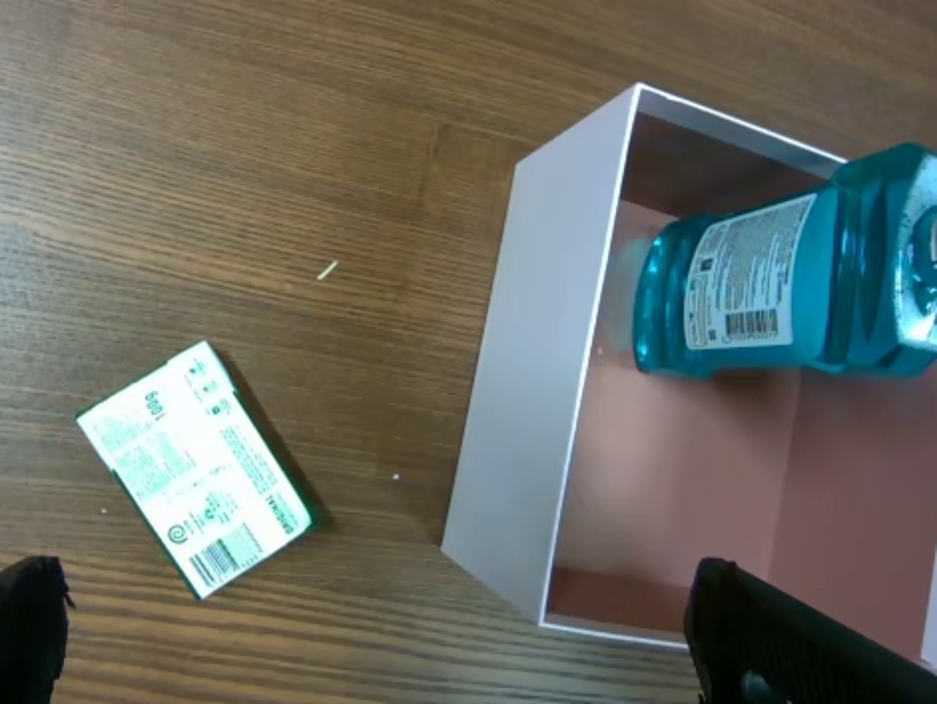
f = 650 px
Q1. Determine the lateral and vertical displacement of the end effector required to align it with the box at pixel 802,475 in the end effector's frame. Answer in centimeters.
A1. 22.3 cm right and 13.2 cm down

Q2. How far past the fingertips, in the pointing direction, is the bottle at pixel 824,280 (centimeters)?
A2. 14.3 cm

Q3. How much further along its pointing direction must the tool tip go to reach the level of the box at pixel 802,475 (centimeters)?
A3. 20.7 cm

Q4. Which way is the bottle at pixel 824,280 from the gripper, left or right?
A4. right

